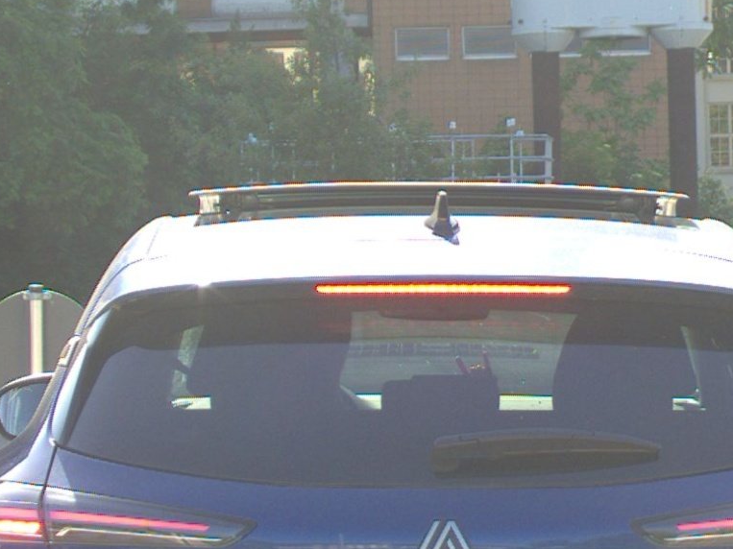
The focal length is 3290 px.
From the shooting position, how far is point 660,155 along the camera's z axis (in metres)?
63.8

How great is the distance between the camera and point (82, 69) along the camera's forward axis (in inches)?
2095

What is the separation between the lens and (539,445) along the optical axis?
484 centimetres

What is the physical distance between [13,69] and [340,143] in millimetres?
12658

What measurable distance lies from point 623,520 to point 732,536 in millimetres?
164

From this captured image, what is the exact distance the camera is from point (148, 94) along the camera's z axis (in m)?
61.6

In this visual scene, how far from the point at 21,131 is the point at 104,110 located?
1.49 metres

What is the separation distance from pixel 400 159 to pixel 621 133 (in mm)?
23086

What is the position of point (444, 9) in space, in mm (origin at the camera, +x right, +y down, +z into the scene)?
(1886, -6380, 79516)

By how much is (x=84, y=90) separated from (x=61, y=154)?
1.63m

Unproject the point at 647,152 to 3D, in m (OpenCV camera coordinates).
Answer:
(5.74, -2.49, 67.23)

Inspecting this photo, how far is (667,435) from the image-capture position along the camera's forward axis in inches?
194

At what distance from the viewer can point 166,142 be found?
54.9 metres

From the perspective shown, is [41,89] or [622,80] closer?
[41,89]

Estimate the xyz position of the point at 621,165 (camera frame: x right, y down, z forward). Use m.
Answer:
(4.92, -2.11, 63.61)

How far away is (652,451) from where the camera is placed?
512 centimetres

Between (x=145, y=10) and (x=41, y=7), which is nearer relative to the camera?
(x=41, y=7)

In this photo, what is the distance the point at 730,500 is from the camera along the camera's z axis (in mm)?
4987

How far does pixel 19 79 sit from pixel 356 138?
13016 millimetres

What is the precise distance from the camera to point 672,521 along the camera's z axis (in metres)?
4.92
